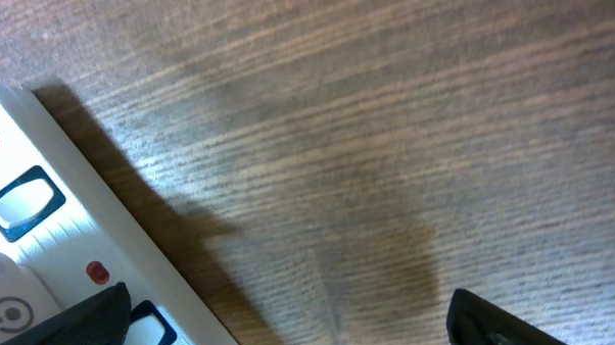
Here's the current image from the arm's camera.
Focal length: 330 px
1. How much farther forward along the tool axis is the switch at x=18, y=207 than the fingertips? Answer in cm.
Approximately 2 centimeters
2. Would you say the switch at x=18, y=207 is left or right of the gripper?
Left
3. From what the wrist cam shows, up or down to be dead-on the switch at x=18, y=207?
Up
